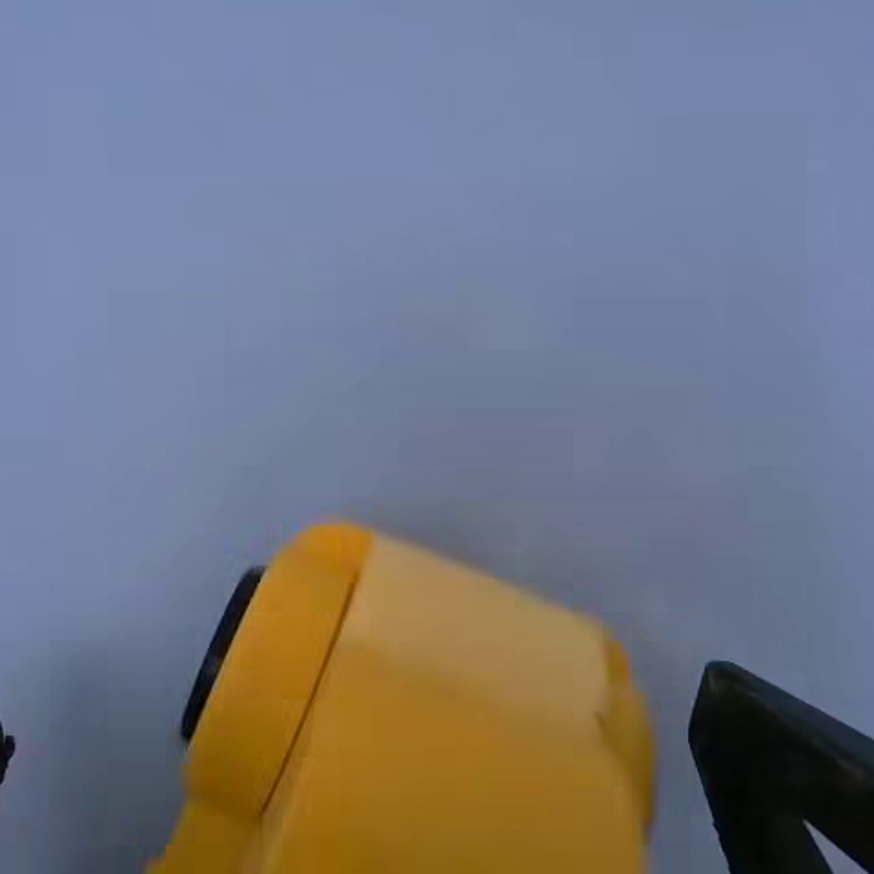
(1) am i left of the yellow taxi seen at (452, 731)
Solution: Yes
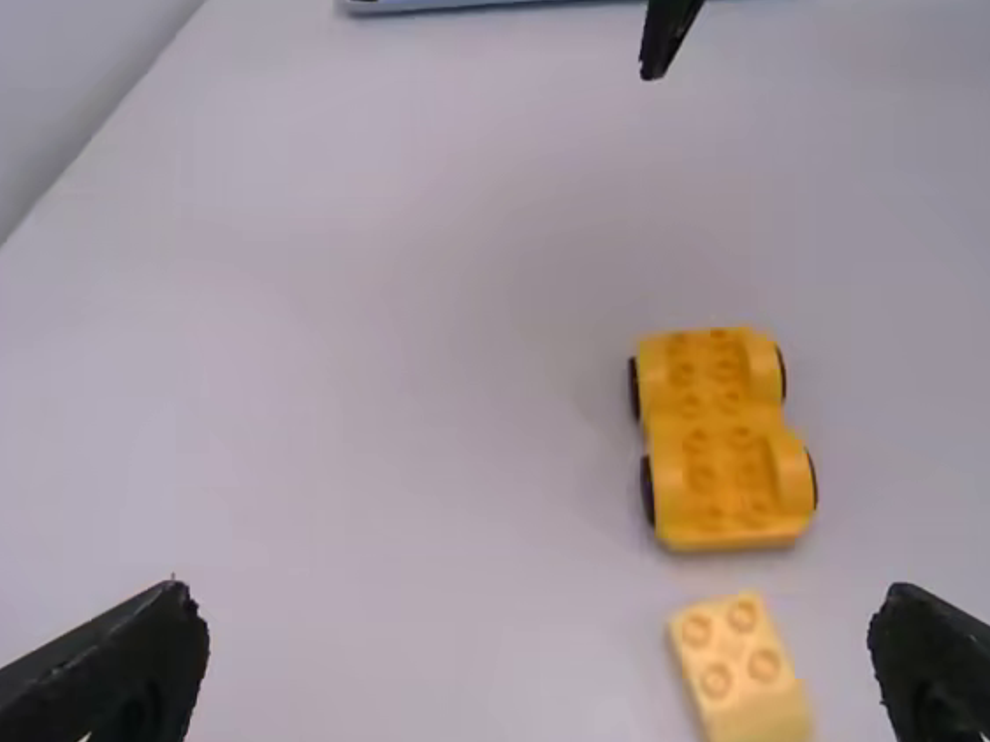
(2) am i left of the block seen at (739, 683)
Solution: Yes
